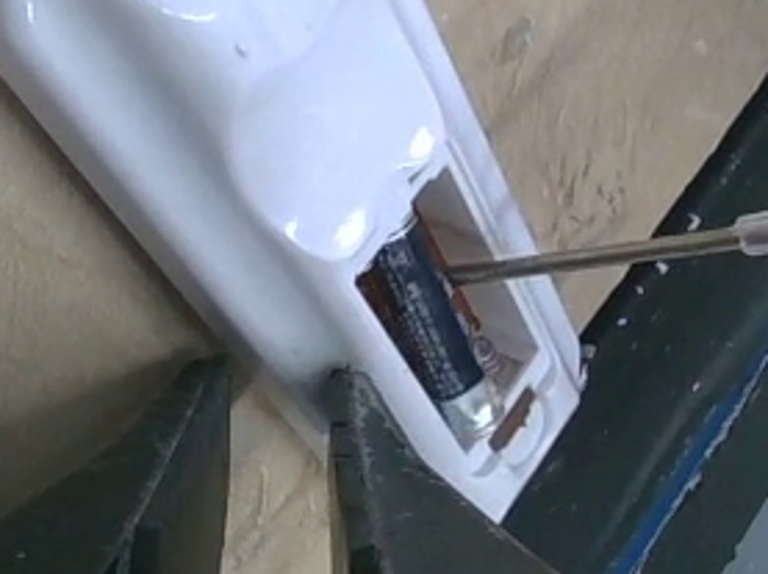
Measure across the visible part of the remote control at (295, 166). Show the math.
True size ~ 4.6 cm
Endpoints: (165, 274), (441, 46)
Apparent size = sqrt((441 - 165)**2 + (274 - 46)**2) = 358 px
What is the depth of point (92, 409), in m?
0.140
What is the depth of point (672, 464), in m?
0.259
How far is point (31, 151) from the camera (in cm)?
12.4
